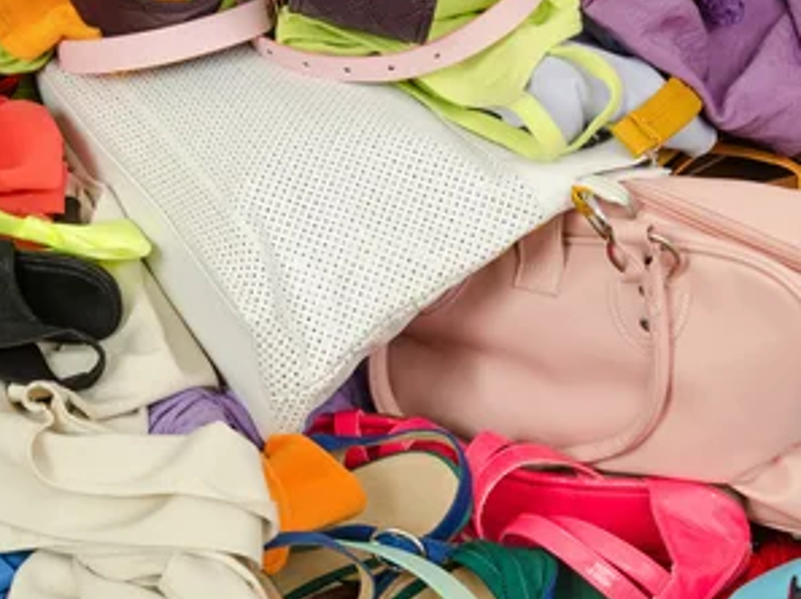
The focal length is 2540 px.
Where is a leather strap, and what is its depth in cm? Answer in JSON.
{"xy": [287, 58], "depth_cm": 159.0}
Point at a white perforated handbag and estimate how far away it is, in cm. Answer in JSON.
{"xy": [303, 211], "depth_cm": 150.6}
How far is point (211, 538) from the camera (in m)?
1.384
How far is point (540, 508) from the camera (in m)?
1.554
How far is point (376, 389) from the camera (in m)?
1.630
